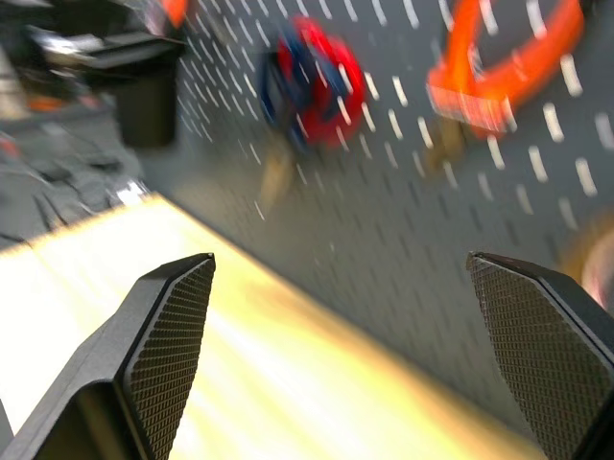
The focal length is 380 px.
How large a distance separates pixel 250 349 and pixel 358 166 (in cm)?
20.1

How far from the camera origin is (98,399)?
2.32 inches

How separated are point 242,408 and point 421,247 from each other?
0.197m

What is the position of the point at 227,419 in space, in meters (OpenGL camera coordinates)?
(-0.062, -0.155, -0.307)

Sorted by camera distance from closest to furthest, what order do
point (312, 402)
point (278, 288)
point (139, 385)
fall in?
1. point (139, 385)
2. point (312, 402)
3. point (278, 288)

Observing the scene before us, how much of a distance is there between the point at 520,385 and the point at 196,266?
3.11 inches

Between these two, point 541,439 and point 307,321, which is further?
point 307,321

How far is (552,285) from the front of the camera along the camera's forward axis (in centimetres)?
7.4

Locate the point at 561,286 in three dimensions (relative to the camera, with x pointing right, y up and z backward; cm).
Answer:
(5.2, -1.1, -7.5)

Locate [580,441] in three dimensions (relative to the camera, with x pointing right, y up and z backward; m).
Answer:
(0.048, -0.037, -0.065)

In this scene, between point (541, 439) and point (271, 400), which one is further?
point (271, 400)

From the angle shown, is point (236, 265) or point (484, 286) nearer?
point (484, 286)

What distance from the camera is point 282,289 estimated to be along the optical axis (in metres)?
0.385

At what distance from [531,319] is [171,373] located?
2.92 inches

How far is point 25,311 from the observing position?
413 mm

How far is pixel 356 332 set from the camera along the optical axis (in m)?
0.340

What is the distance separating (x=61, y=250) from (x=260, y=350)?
32.9cm

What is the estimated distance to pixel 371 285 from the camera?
337 millimetres

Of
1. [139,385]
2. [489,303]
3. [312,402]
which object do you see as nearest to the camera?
[139,385]

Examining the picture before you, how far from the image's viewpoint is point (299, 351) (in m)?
0.345

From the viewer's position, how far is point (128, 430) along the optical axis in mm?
62

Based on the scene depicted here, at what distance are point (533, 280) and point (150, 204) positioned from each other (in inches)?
21.95

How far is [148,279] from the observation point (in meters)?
0.080
